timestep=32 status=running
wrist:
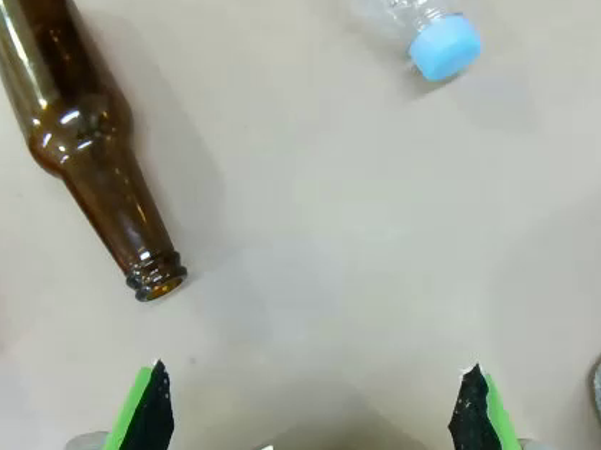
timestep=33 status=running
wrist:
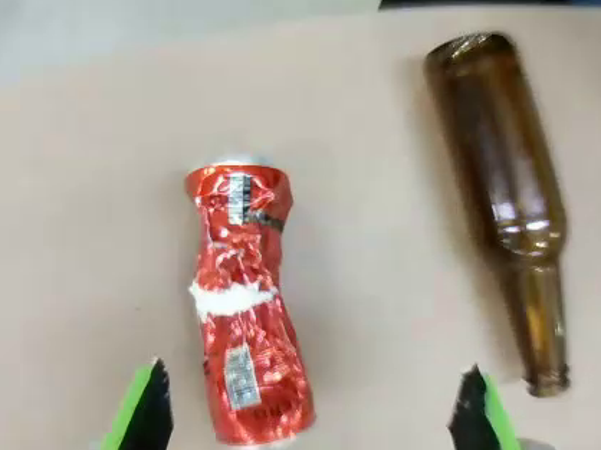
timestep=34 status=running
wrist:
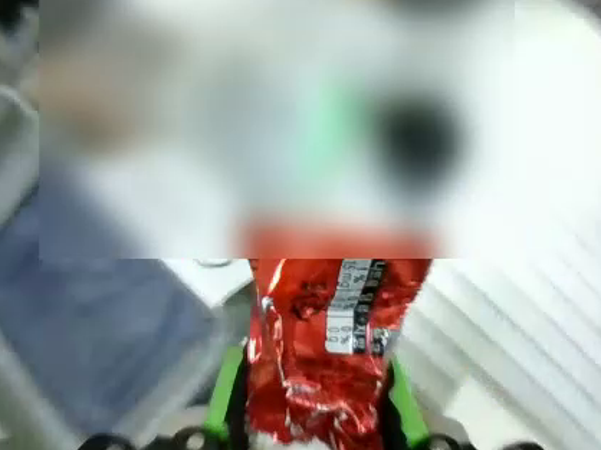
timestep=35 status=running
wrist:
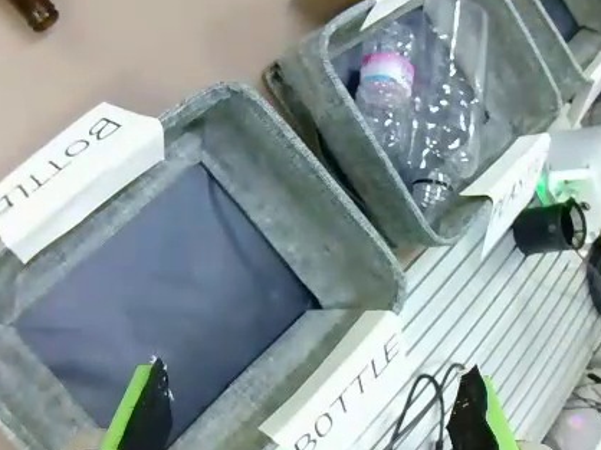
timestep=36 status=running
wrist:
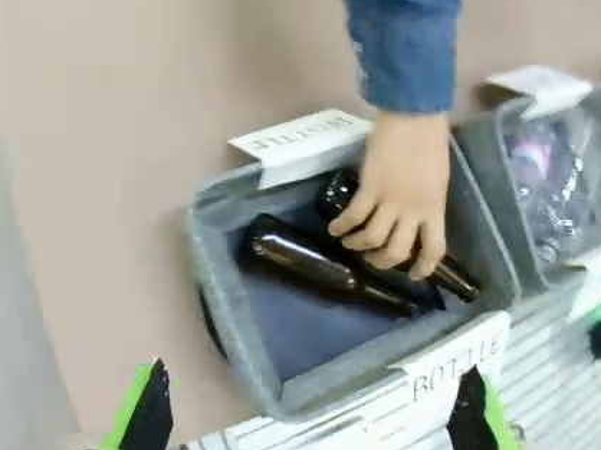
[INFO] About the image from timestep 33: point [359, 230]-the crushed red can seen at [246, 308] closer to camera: crushed red can seen at [246, 308]
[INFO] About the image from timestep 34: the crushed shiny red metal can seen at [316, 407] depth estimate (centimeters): 12.4
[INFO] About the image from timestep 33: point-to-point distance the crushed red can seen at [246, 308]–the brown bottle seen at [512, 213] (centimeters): 13.5
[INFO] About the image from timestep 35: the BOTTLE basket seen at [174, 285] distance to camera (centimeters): 41.9
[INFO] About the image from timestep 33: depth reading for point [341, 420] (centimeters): 27.2
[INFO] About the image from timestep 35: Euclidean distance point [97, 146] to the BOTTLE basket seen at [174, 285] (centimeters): 13.5
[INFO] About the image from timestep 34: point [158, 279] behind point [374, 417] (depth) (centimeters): 29.7
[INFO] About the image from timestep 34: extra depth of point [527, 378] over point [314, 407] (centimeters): 37.1
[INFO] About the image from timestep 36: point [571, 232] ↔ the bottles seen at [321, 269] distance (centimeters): 39.3
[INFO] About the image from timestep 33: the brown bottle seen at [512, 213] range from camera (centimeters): 24.0
